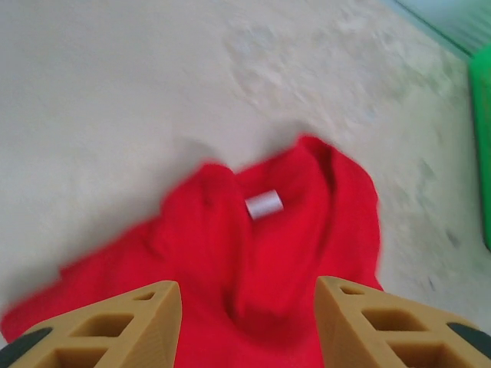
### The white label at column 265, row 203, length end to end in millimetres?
about 27 millimetres

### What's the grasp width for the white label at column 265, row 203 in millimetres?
about 16 millimetres

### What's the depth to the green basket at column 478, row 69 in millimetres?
about 423 millimetres

